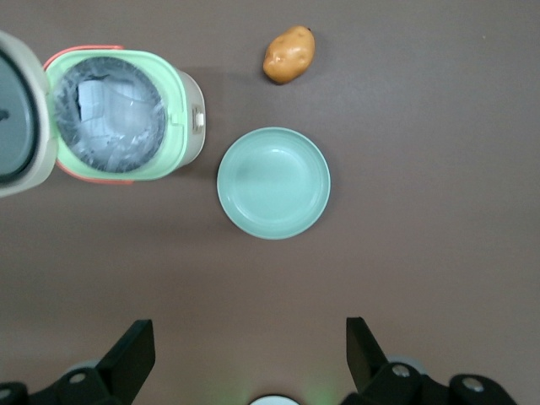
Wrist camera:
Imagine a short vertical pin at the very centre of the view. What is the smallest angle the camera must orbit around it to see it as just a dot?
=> 13°
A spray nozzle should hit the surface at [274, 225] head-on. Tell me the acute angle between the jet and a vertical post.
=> 23°
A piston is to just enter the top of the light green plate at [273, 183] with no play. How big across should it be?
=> 18.6 centimetres
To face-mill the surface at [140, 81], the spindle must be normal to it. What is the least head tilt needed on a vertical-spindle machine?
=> 1°
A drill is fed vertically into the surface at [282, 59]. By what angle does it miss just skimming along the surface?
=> 81°
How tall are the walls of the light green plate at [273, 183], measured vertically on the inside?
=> 1.7 centimetres
